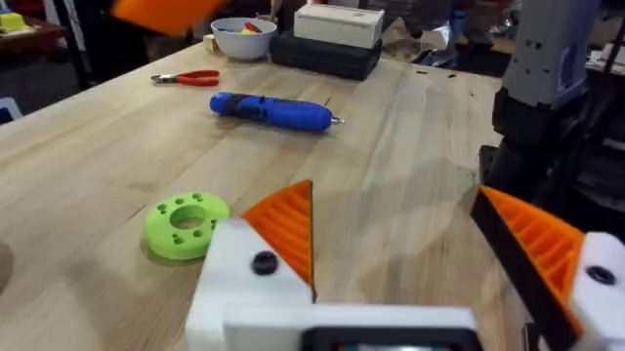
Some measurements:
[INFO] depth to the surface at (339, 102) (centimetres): 68.7
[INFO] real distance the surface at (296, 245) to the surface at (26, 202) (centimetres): 41.5
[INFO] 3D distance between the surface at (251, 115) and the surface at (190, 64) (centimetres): 31.8
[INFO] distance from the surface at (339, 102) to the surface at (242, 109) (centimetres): 19.9
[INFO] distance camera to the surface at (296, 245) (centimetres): 14.6
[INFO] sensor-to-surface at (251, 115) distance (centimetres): 58.5
